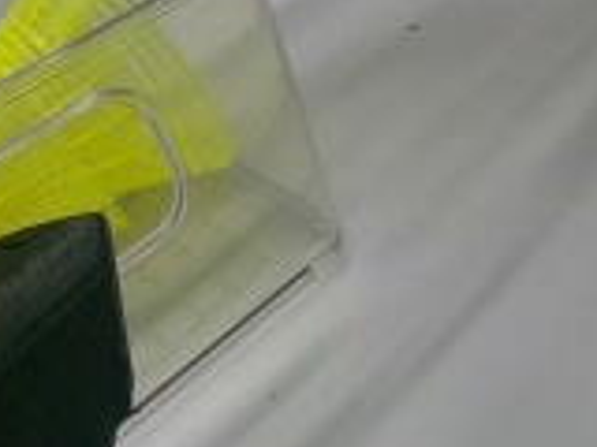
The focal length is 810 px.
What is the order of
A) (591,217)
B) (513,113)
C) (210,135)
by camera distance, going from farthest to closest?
(513,113) → (591,217) → (210,135)

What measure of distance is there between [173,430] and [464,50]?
0.149 meters

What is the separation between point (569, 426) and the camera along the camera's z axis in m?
0.150

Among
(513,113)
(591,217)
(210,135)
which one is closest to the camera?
(210,135)

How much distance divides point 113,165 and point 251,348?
5.9 centimetres

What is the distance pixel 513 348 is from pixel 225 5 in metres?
0.088

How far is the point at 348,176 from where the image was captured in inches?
8.82

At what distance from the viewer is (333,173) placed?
0.746 feet

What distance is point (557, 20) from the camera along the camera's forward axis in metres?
0.255

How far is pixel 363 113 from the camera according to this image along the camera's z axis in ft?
0.803

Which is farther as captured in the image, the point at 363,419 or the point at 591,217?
the point at 591,217

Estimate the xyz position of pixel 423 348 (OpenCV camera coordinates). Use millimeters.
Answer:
(27, 27, 174)

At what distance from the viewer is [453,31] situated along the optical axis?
265mm

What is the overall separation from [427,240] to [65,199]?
88 mm

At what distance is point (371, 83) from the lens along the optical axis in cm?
25.5

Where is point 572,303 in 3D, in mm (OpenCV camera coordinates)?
(60, 18, 171)

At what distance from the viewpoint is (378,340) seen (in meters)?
0.179

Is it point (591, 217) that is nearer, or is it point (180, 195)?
point (180, 195)

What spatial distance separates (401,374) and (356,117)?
0.320ft

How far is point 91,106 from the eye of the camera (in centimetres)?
14.0

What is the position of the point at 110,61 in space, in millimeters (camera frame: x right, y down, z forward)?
(-29, -26, 139)

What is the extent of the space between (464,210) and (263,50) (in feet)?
0.231
